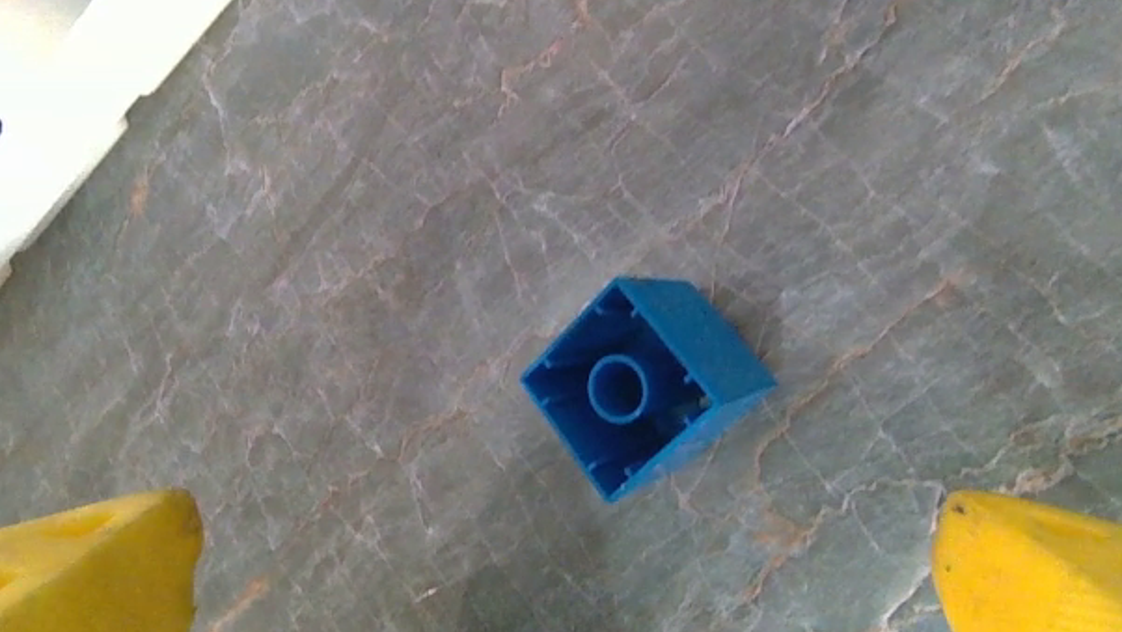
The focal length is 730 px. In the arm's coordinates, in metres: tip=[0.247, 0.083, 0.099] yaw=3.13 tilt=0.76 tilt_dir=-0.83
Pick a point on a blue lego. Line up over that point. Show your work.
Blue lego: pixel (647, 375)
Going straight down, the gripper lands at: (776, 432)
Gap right in the picture ≈ -0.012 m
Gap up in the picture ≈ 0.016 m
Picture right, in the arm's axes = (cos(yaw), sin(yaw)) = (cos(3.13), sin(3.13)) = (-1.000, 0.012)
Picture up, in the arm's axes = (-sin(yaw), cos(yaw)) = (-0.012, -1.000)
Move = gap right × picture right + gap up × picture up = -0.012 × (-1.000, 0.012) + 0.016 × (-0.012, -1.000) = (0.012, -0.016) m
New position = tip + move = (0.247, 0.083) + (0.012, -0.016) = (0.259, 0.067) m
Distance to move = √(0.012² + (-0.016)²) = 0.02000 m
Already lined up (within 0.02 m)? 0.02000 ≥ 0.02, so no
